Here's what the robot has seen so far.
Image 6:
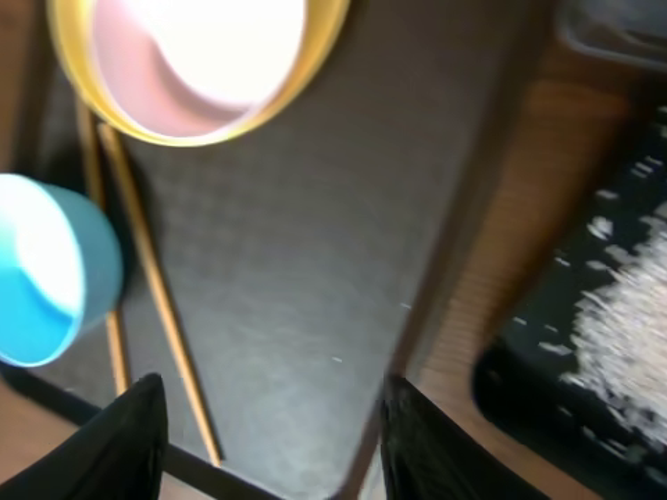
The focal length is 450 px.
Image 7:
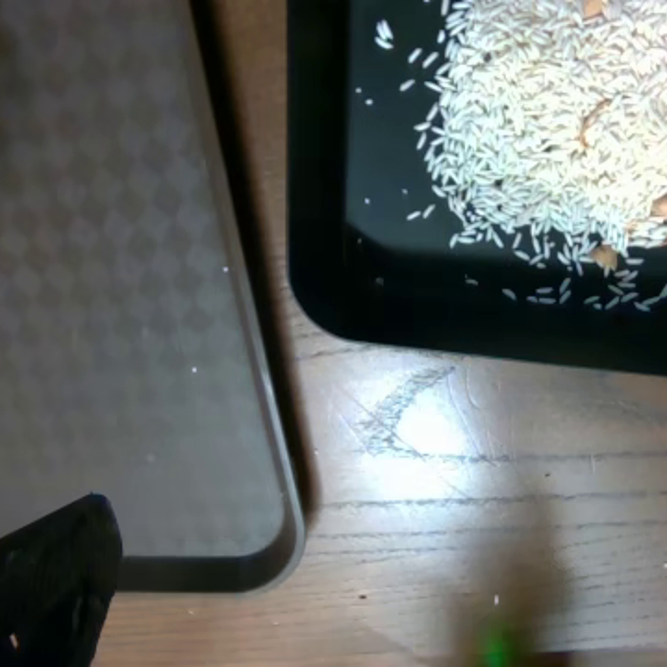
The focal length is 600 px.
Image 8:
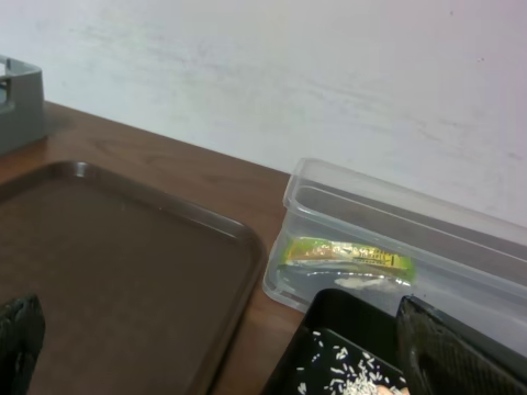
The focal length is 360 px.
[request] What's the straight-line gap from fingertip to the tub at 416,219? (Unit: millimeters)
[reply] Around 359 mm.
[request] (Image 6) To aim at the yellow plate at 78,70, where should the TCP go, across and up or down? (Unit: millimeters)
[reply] 121 mm to the left and 56 mm up.
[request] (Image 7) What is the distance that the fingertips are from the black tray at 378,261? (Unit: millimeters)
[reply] Around 165 mm.
